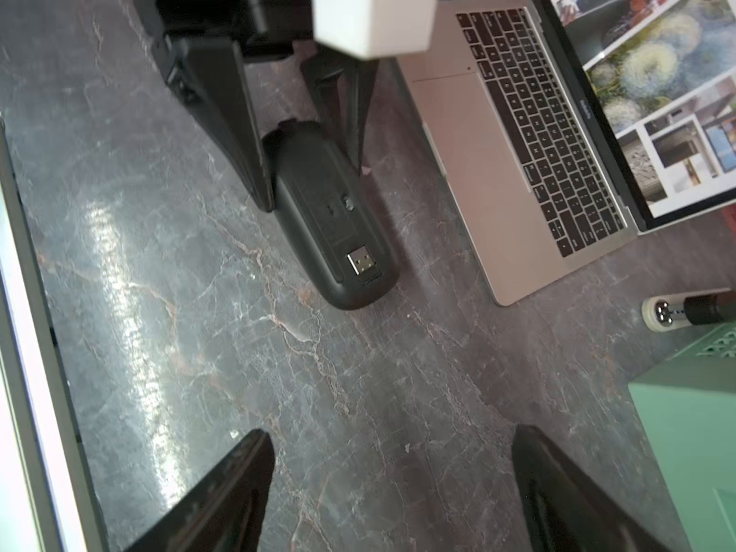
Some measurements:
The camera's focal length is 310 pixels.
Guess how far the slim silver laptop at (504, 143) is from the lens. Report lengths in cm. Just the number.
31.2
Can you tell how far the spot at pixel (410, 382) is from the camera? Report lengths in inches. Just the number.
9.9
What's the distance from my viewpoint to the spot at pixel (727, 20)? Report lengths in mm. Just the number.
254
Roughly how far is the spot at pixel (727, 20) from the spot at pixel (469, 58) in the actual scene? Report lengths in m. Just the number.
0.229
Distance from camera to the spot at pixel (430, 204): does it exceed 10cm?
Yes
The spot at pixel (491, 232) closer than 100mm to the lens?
No
